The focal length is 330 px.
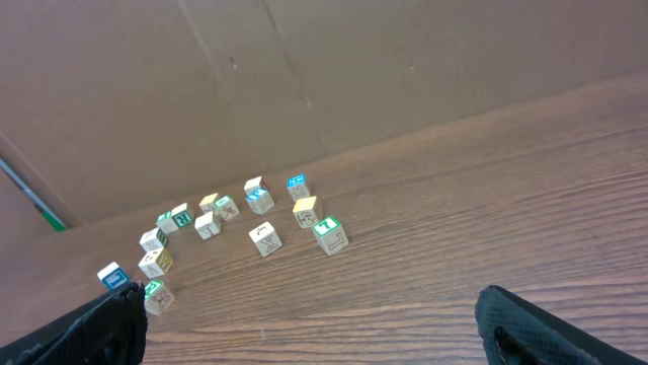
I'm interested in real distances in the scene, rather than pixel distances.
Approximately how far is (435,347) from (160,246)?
1.572ft

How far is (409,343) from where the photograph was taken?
10.44 inches

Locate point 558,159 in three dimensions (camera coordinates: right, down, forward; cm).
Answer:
(28.2, -2.6, 38.6)

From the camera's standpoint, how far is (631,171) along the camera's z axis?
329 millimetres

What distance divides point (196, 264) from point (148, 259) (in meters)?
0.076

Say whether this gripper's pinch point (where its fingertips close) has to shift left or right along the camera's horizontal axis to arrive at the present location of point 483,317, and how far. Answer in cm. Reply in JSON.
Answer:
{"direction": "right", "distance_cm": 4.6}

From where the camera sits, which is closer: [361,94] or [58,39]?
[361,94]

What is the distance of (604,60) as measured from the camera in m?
0.494

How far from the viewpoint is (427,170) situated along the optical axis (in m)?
0.472

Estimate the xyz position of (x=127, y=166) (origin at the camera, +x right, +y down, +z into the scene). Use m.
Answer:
(-0.456, -0.034, 0.767)

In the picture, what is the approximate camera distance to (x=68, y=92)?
27.07 inches

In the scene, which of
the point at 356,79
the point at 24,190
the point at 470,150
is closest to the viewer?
the point at 470,150

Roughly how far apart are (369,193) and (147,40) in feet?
1.614

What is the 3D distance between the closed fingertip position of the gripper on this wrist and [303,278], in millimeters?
294

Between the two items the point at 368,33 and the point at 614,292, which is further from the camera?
the point at 368,33

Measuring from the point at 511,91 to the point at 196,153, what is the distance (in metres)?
0.615

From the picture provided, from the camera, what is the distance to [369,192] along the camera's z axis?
483 millimetres

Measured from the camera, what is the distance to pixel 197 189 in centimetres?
76.2

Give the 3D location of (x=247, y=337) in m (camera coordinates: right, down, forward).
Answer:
(-0.075, 0.159, 0.333)

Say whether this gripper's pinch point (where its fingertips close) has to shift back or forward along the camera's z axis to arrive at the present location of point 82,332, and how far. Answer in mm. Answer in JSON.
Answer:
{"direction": "back", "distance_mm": 26}

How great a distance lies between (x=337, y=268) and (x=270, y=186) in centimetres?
29.8

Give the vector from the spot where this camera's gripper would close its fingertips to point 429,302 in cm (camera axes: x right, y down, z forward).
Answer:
(9.7, 7.3, 19.5)

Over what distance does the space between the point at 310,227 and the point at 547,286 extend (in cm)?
28.0

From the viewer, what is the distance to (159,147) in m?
0.721

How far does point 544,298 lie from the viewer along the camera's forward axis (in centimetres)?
25.5

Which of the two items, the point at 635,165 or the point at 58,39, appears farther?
the point at 58,39

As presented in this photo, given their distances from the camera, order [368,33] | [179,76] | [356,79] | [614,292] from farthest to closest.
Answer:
1. [179,76]
2. [356,79]
3. [368,33]
4. [614,292]
